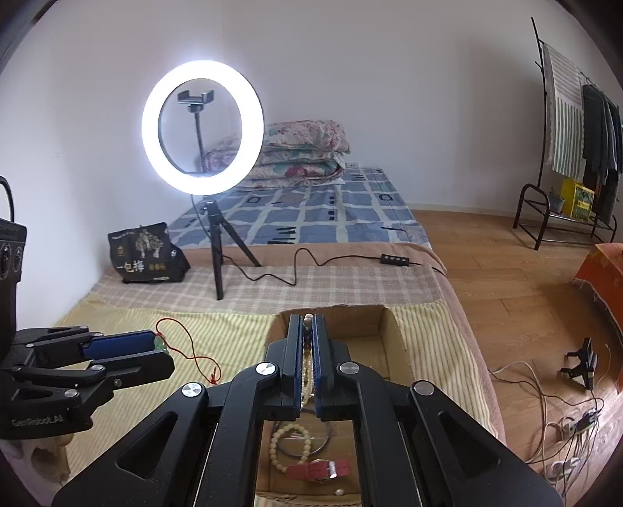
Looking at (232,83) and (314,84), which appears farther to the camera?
(314,84)

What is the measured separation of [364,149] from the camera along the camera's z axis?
1.443 metres

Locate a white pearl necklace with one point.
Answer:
[308,374]

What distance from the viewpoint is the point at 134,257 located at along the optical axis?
0.511m

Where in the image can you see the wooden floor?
[519, 338]

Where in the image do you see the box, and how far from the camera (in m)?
(393, 339), 0.299 m

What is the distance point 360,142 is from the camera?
1.418m

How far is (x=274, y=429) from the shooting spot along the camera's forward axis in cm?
24.2

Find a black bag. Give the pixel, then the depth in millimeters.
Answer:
[146, 254], 509 millimeters

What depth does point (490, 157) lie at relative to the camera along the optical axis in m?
1.248

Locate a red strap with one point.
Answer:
(321, 470)

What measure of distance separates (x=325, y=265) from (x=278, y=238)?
226mm

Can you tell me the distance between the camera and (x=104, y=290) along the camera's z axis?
1.682ft

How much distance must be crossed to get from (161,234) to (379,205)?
0.762 metres

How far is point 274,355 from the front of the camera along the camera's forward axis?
0.294ft

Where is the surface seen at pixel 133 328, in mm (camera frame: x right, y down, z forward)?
(-369, 146, 400)

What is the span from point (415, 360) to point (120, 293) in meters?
0.694

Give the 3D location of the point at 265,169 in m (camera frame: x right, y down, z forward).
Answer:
(-0.204, -0.444, 1.124)

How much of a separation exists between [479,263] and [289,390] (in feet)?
4.276

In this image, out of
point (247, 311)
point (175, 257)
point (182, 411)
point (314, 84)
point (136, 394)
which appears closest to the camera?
point (182, 411)

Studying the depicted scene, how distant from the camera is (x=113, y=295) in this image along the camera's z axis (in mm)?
494

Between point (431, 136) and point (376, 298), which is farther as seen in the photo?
point (431, 136)

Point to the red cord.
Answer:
(191, 343)
